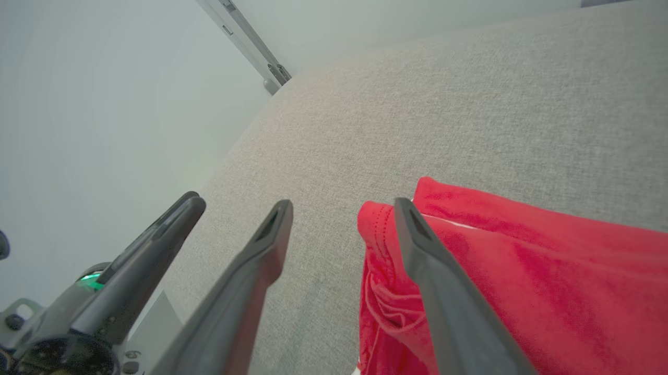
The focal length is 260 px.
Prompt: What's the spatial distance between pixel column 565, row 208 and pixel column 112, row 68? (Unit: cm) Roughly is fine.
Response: 90 cm

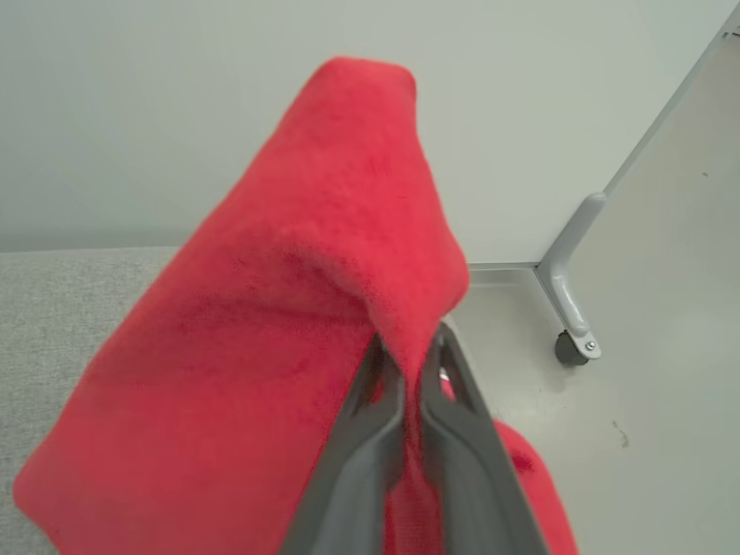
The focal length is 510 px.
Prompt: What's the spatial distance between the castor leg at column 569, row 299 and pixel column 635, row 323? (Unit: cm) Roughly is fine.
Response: 24 cm

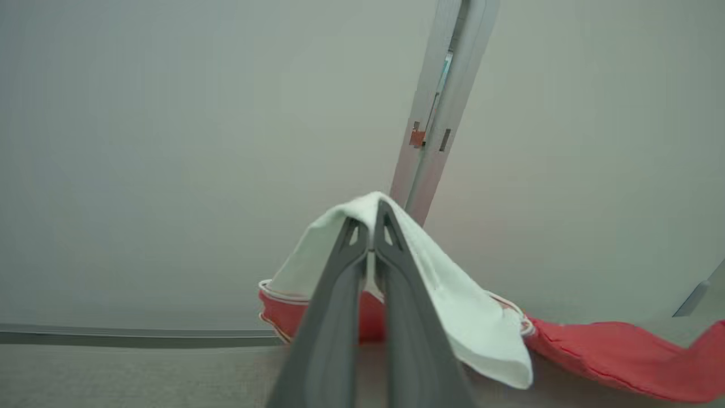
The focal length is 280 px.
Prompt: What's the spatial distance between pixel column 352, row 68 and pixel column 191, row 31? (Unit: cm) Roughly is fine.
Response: 19 cm

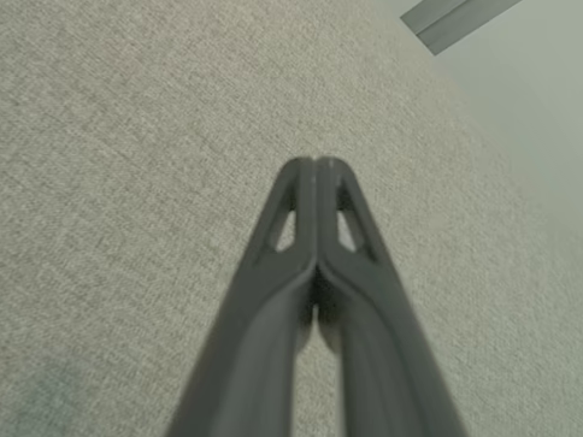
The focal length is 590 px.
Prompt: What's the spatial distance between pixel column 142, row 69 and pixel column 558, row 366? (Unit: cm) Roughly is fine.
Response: 28 cm

